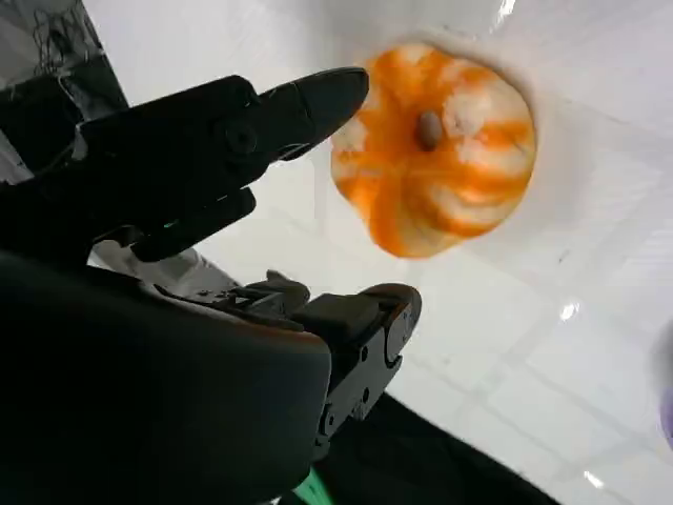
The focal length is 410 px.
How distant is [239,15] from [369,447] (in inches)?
23.16

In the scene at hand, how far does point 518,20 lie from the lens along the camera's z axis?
0.499 feet

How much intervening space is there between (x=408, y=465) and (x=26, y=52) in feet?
7.899

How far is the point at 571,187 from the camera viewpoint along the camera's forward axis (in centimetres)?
17.9

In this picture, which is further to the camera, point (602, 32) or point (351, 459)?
point (351, 459)

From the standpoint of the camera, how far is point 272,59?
246 mm

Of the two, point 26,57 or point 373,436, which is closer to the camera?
point 373,436

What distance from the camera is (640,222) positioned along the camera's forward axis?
0.554ft

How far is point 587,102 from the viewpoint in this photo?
0.154m

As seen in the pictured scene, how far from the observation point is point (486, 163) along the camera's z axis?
158 mm

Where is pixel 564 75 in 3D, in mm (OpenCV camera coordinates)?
(85, -68, 153)

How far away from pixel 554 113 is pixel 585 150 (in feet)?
0.065

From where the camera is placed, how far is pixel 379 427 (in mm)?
640

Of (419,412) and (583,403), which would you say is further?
(419,412)

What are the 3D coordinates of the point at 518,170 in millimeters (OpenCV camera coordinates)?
(72, -34, 162)

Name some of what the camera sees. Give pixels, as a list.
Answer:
- bread [436,147]

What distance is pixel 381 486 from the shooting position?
0.599 m

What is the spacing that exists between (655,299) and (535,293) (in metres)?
0.055
